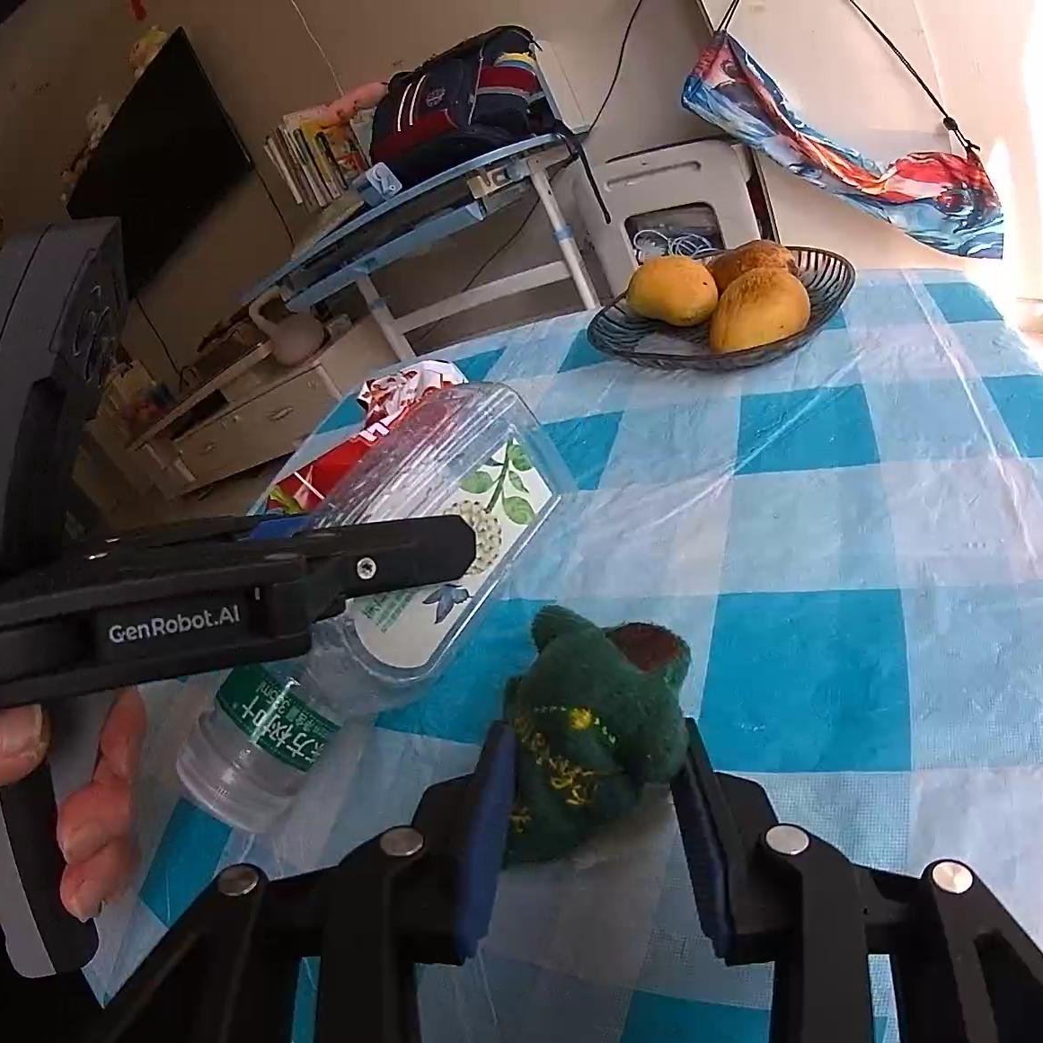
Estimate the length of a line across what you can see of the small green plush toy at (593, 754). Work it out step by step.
True size ~ 5.0 cm
Edges: (590, 841), (598, 626)
Size in pixels = sqrt((598 - 590)**2 + (841 - 626)**2) = 215 px
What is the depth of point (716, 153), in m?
0.780
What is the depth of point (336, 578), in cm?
11.5
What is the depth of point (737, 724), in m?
0.136
